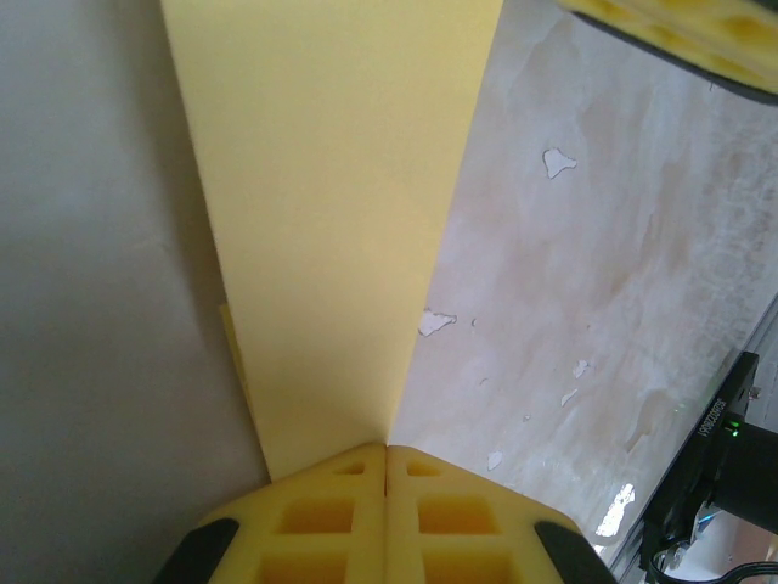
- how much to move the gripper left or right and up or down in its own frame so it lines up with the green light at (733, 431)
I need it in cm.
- Right: 23.7 cm; down: 15.1 cm.
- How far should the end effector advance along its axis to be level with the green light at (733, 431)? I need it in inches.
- 7.1 in.
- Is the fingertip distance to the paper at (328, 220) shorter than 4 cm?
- No.
